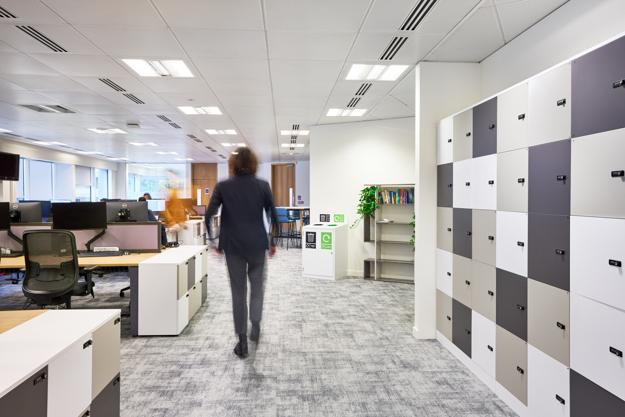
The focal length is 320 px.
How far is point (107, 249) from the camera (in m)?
3.781
